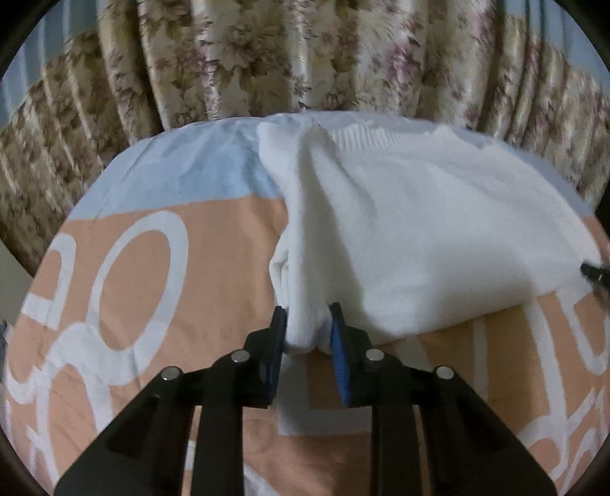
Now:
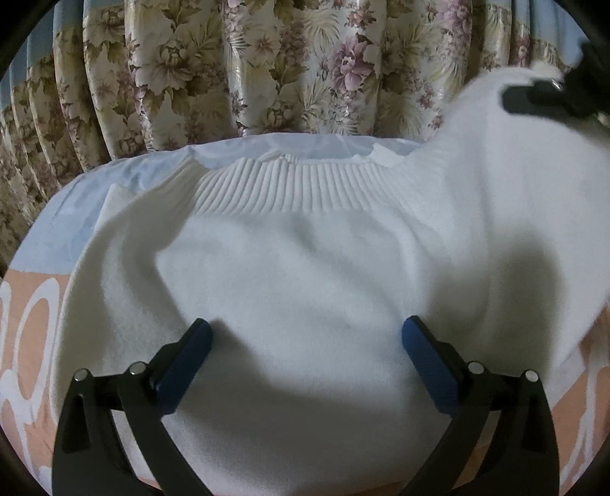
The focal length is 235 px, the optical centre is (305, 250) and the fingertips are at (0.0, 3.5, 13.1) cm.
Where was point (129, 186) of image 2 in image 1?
[236, 138]
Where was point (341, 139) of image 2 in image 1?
[408, 121]
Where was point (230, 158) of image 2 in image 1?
[335, 124]
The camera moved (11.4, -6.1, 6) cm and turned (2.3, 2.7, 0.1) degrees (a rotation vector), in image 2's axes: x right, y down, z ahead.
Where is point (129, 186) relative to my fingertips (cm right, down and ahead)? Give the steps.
In image 1: (236, 138)
Lens distortion: too large to triangulate
Depth ≈ 22.6 cm
Right of the camera ≈ -22.1 cm
Down from the camera ≈ -8.0 cm
From the fingertips = (right, down, depth) − fingertips = (-22.1, -8.0, 22.6) − (0.0, 3.5, 13.1) = (-22.1, -11.5, 9.5) cm
Between the fingers? no
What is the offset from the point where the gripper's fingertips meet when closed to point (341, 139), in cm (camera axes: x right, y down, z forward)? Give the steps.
In image 1: (408, 121)
Lens distortion: too large to triangulate
Depth ≈ 29.6 cm
Right of the camera ≈ 4.9 cm
Down from the camera ≈ -15.2 cm
From the fingertips = (right, down, depth) − fingertips = (4.9, -15.2, 29.6) − (0.0, 3.5, 13.1) = (4.9, -18.7, 16.5) cm
Between the fingers? no
